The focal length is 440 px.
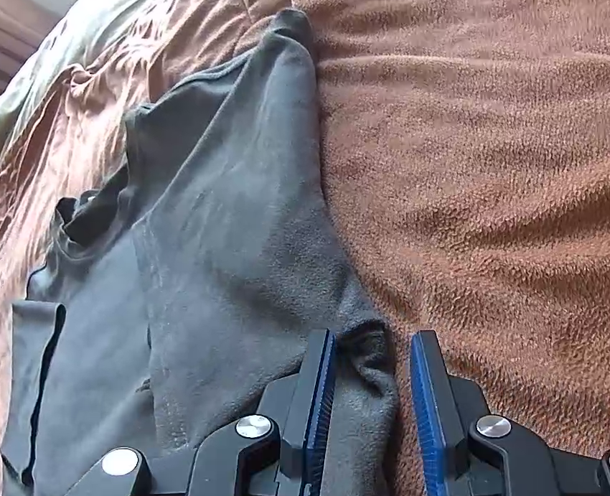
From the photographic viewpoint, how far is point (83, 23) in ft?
3.06

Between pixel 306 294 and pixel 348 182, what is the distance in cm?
6.6

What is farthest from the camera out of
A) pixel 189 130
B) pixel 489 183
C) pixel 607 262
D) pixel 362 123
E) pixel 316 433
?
pixel 189 130

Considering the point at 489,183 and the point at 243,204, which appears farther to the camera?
the point at 243,204

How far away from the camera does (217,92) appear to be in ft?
1.23

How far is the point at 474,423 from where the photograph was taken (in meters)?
0.08

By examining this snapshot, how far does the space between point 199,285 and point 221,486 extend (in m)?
0.22

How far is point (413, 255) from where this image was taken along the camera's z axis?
0.19m

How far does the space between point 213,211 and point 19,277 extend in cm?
62.6

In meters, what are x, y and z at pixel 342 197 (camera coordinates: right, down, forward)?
(0.020, -0.027, 0.237)

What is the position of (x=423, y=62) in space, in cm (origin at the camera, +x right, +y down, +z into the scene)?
(6.5, -10.6, 23.7)

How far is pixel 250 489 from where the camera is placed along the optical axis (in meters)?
0.07

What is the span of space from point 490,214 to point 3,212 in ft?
3.98

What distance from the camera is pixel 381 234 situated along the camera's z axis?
211mm

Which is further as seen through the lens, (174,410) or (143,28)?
(143,28)

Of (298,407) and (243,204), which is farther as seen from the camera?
(243,204)

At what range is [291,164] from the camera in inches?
9.81

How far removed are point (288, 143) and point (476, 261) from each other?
13.5 centimetres

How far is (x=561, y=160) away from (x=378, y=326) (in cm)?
10.3

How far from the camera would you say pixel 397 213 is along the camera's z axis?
0.687 feet

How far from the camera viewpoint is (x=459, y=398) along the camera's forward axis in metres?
0.09

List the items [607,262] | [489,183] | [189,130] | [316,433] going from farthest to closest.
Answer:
[189,130] → [489,183] → [607,262] → [316,433]

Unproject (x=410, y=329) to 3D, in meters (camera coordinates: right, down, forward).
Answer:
(0.042, 0.033, 0.178)
